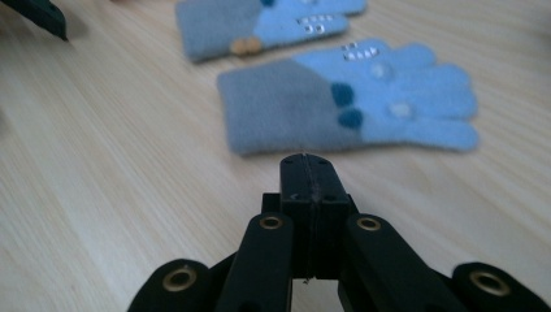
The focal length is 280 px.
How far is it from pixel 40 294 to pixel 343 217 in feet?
0.45

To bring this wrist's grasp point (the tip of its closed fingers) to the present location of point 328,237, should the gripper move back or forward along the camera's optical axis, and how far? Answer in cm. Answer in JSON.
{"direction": "back", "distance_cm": 3.9}

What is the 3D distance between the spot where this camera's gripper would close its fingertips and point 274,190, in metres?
0.03

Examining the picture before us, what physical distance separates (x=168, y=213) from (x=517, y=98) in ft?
0.64

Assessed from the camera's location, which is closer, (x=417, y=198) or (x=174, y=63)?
(x=417, y=198)

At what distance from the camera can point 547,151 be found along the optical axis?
0.452ft

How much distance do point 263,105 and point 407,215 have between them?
0.302 ft

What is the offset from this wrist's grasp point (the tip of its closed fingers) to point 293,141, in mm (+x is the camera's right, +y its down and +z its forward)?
(1, -14, 35)

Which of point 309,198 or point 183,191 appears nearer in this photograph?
point 309,198

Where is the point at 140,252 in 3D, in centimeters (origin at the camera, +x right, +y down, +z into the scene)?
(-6.1, 4.4, 12.8)

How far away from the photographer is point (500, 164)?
5.37 inches

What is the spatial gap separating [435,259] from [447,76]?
4.20 inches

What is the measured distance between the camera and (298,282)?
0.10 m

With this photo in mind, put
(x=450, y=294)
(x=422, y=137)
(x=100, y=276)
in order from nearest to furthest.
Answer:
(x=450, y=294)
(x=100, y=276)
(x=422, y=137)

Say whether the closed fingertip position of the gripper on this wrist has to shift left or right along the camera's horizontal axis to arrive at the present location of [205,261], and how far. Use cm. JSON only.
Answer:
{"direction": "left", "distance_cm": 3.9}

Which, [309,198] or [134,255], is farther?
[134,255]

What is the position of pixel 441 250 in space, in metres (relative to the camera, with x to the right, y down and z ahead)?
(0.071, 0.040, 0.119)

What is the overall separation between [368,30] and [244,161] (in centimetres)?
12.4

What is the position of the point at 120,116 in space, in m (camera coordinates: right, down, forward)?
(-0.093, -0.024, 0.168)

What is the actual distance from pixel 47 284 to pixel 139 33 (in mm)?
167

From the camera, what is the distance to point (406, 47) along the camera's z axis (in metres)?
0.18

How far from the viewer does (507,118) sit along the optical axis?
0.486ft

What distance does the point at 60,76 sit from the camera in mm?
190

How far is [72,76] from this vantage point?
189mm

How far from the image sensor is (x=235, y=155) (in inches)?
5.87

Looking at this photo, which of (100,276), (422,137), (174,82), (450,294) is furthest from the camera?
(174,82)

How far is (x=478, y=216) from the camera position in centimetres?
12.5
